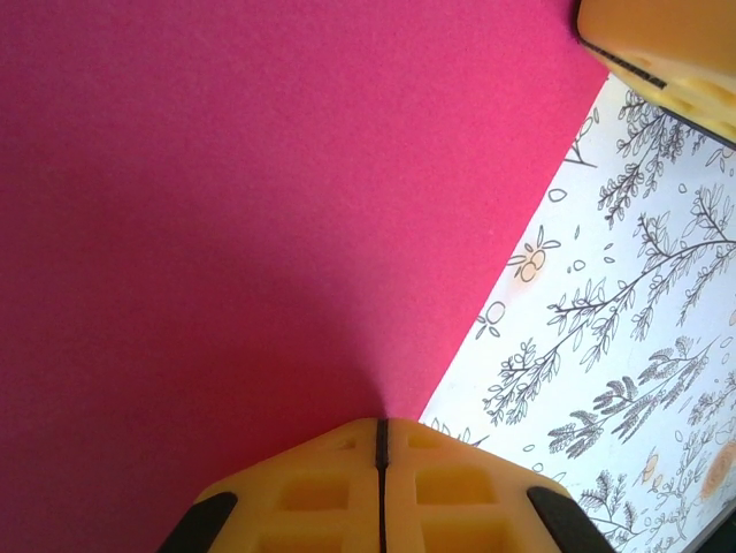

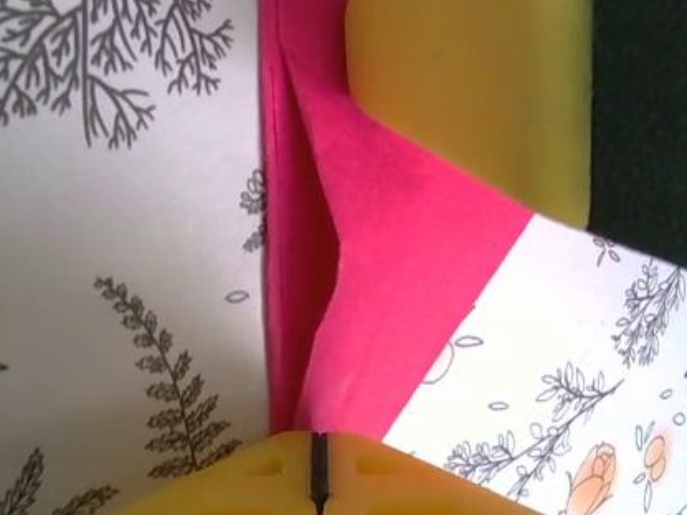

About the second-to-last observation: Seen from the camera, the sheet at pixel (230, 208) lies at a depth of 0.064 m.
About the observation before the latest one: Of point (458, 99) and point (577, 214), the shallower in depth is point (458, 99).
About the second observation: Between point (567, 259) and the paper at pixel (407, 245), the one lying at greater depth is point (567, 259).
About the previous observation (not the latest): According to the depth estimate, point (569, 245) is 0.112 m from the camera.
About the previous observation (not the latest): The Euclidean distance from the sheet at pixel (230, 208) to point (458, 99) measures 0.045 m.
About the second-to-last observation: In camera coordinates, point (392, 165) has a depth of 0.076 m.
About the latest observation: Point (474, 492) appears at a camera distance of 0.073 m.
